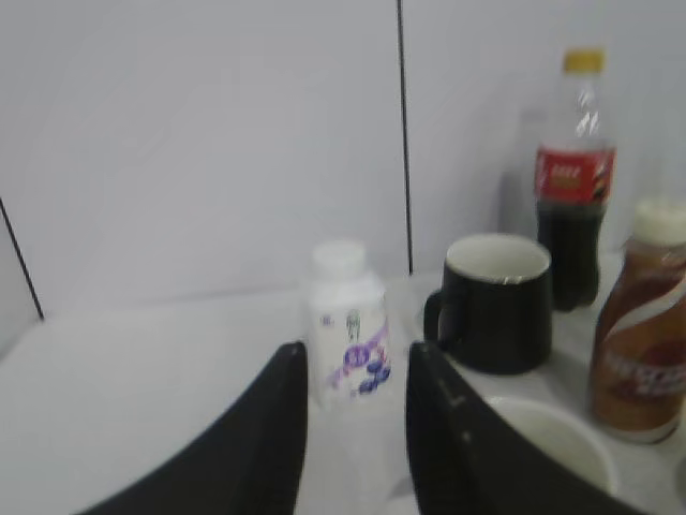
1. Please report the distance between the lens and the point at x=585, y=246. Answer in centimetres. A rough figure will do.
47cm
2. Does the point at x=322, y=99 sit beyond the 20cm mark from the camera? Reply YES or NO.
YES
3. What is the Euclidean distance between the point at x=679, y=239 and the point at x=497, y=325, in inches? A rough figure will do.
5in
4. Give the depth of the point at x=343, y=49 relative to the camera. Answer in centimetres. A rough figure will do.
49cm
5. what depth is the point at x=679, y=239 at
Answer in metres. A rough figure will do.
0.31m
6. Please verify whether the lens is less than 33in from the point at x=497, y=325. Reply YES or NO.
YES
